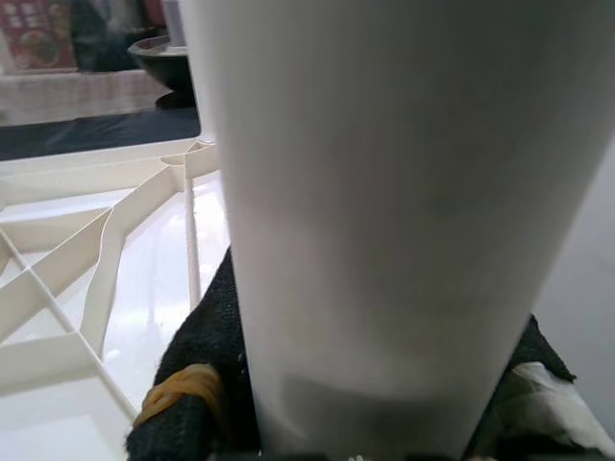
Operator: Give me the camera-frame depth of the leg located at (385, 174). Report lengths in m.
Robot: 0.05 m
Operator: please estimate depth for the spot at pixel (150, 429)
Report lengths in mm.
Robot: 61 mm
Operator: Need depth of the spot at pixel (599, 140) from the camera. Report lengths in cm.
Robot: 5 cm
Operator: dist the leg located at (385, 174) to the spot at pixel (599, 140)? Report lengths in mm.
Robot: 29 mm
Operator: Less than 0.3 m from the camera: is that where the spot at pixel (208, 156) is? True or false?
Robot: false
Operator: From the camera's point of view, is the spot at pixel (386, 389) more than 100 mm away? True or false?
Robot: false
